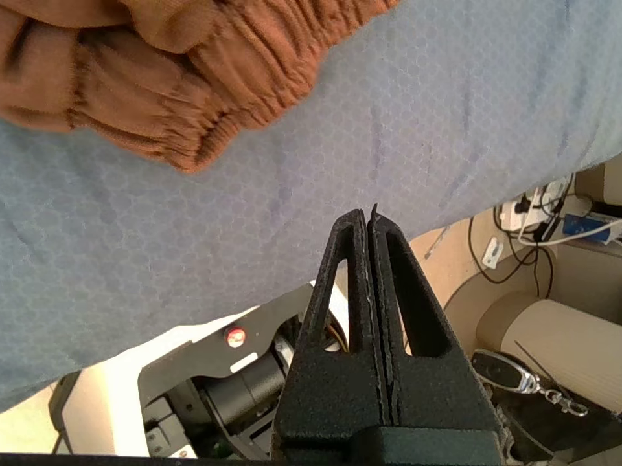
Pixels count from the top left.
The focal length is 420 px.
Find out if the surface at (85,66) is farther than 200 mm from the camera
no
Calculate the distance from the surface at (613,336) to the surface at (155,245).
~1178 mm
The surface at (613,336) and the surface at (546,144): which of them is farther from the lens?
the surface at (613,336)
